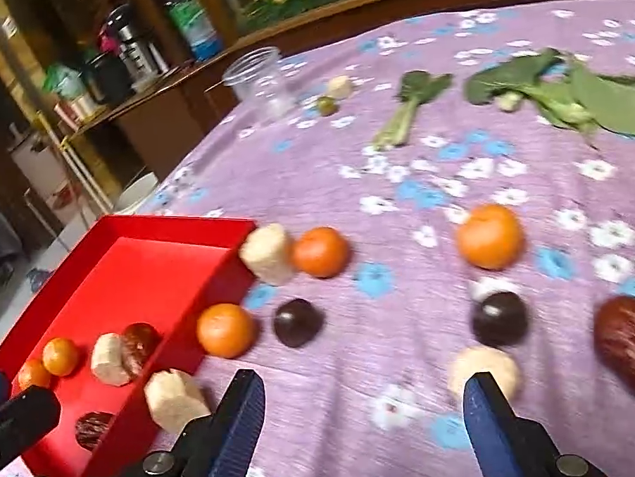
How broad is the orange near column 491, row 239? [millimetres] roughly 34 mm
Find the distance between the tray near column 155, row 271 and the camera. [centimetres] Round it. The tray near column 155, row 271 sits about 36 cm away.
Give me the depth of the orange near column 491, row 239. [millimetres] About 219 mm.
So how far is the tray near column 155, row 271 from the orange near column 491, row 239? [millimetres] I'd say 287 mm.
